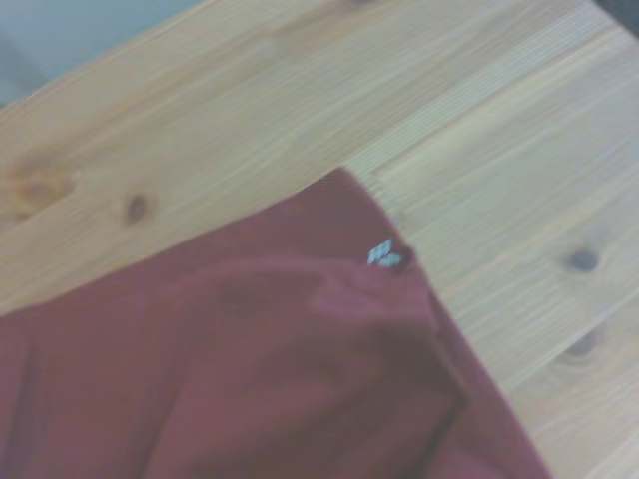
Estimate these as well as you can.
Need depth of point [172, 333] from the camera. Tell me briefly.
The distance between the lens and point [172, 333] is 12.5 inches.
camera to point [20, 395] distance pls
Tell me briefly.
Point [20, 395] is at a depth of 12.3 inches.
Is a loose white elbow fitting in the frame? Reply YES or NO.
NO
Do you see a small pale tag anywhere? Reply YES or NO.
YES
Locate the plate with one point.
There isn't a plate in this view.
